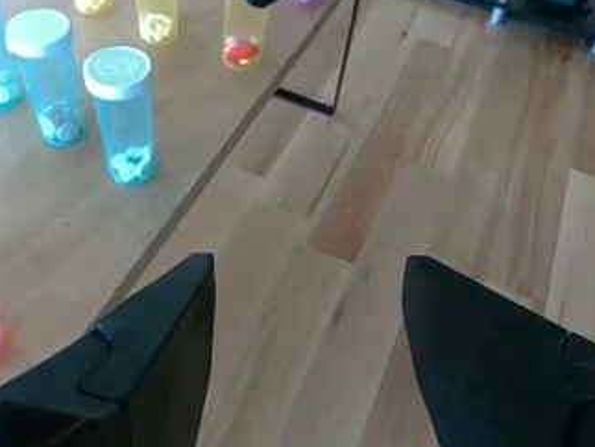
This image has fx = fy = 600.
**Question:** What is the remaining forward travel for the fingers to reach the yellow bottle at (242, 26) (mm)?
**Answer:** 229 mm

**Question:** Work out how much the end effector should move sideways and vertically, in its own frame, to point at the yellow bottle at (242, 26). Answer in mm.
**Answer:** Left 23 mm; up 24 mm

